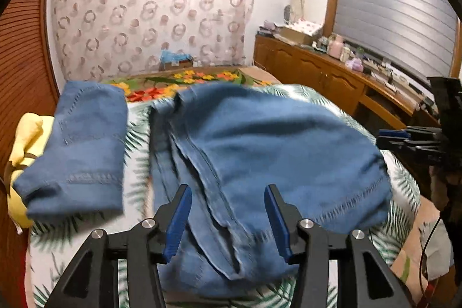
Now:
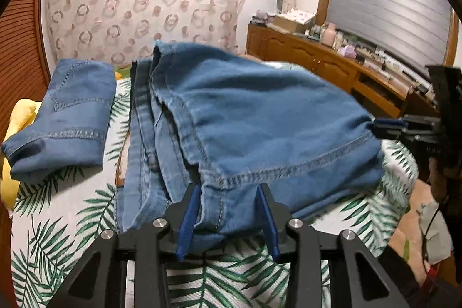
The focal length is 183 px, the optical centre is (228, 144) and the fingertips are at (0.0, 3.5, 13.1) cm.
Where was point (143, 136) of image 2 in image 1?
[167, 188]
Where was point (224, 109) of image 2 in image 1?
[247, 162]
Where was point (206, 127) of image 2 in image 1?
[231, 184]
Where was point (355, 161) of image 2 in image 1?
[366, 208]
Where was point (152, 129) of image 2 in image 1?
[176, 182]
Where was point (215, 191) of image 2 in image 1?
[246, 250]
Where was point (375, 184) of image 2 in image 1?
[381, 221]
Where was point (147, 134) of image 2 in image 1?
[171, 187]
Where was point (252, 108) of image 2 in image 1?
[274, 157]
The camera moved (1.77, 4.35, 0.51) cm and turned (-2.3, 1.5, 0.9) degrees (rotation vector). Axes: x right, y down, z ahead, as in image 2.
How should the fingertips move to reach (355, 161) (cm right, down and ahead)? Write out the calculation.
Match in image 1: (366, 208)
Lens distortion: too large to triangulate
Depth by eye ≈ 14.7 cm
Right of the camera ≈ 12.5 cm
Down from the camera ≈ 1.6 cm
Offset = (right, down, depth) - fingertips = (12.5, 1.6, 14.7) - (0.0, 3.5, 13.1) = (12.5, -1.9, 1.6) cm
Between the fingers? no
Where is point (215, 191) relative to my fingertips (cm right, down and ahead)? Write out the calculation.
Match in image 1: (246, 250)
Lens distortion: too large to triangulate
Depth by eye ≈ 11.1 cm
Right of the camera = (x - centre x) · depth / focal length = (215 - 228) · 11.1 / 183 = -0.8 cm
Down from the camera = (y - centre y) · depth / focal length = (191 - 144) · 11.1 / 183 = 2.9 cm
Offset = (right, down, depth) - fingertips = (-0.8, 2.9, 11.1) - (0.0, 3.5, 13.1) = (-0.8, -0.6, -2.0) cm
Between the fingers? maybe
